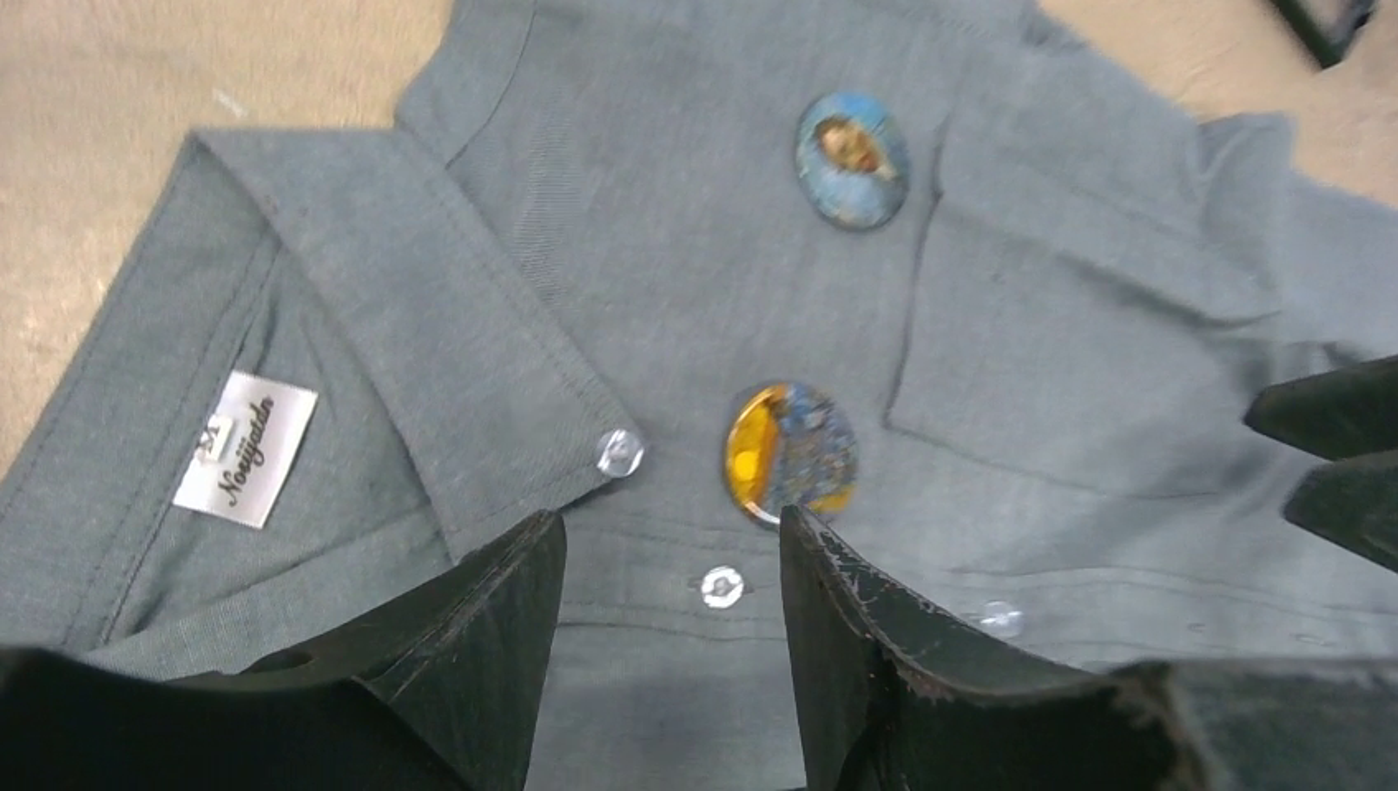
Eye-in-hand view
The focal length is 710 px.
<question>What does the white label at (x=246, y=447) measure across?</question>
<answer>0.8 in</answer>
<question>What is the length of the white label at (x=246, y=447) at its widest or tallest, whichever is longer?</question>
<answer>About 1.3 in.</answer>
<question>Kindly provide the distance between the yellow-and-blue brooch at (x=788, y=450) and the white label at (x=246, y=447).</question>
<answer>Approximately 5.4 in.</answer>
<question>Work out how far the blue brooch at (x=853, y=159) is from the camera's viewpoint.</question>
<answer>That's 9.1 in.</answer>
